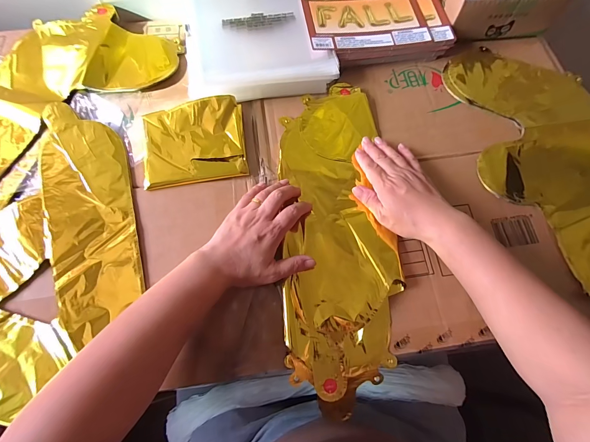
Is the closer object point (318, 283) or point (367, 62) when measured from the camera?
point (318, 283)

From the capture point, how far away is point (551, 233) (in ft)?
1.337

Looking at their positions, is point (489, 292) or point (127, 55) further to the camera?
point (127, 55)

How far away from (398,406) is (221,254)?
423mm

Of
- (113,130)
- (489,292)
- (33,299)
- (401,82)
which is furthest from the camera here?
(401,82)

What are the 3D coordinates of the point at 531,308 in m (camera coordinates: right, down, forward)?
(0.223, 0.082, 0.285)

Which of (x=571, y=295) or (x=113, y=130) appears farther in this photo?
(x=113, y=130)

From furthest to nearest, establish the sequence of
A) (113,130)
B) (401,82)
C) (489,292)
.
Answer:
(401,82) → (113,130) → (489,292)

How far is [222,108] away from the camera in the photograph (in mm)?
441

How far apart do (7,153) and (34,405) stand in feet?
1.238

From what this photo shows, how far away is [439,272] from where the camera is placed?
0.389m

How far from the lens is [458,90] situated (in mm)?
487

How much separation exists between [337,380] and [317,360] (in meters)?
0.031

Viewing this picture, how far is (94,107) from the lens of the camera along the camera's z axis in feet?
1.519

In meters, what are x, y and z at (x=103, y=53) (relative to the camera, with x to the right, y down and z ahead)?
(-0.306, -0.266, 0.482)

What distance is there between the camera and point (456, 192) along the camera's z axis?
42.7 cm

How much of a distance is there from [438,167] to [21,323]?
574mm

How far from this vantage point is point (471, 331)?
0.369 m

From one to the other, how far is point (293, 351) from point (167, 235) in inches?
8.54

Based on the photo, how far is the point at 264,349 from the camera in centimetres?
35.6

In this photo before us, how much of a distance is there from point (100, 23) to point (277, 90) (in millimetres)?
316

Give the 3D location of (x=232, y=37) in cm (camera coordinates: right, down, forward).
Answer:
(-9.9, -29.2, 48.1)

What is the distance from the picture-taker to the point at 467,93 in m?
0.483
